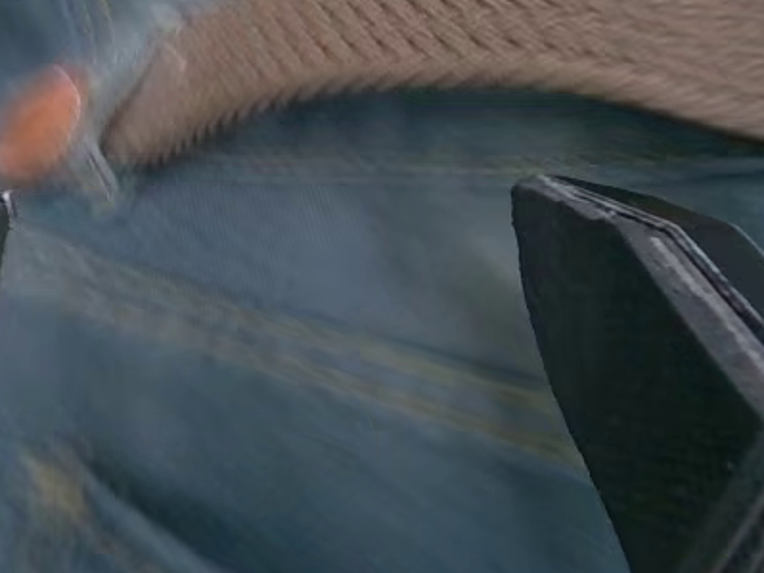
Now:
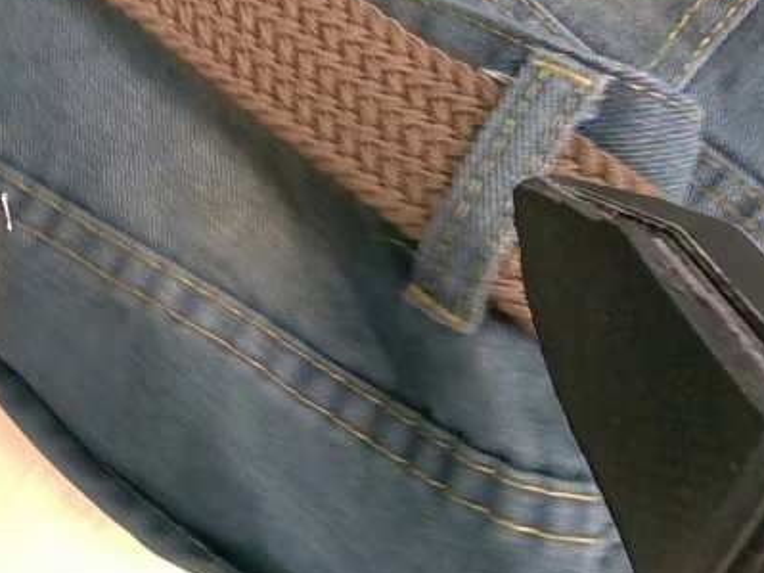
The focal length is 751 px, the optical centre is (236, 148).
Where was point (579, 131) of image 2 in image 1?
out of view
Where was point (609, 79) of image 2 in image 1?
out of view
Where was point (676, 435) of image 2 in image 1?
on the gripper
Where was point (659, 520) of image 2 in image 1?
on the gripper
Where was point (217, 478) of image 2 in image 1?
out of view
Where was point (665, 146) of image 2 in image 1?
out of view
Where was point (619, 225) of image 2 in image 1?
on the gripper
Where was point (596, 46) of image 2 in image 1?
out of view
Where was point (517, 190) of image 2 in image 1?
on the gripper
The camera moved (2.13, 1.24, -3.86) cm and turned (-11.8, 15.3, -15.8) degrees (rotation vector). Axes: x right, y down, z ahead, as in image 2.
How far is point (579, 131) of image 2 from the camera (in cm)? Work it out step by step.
Match in image 1: out of view, so can't triangulate
Depth by eye ≈ 11.6 cm
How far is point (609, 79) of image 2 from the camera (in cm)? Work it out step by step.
Match in image 1: out of view, so can't triangulate
Depth by eye ≈ 11.8 cm
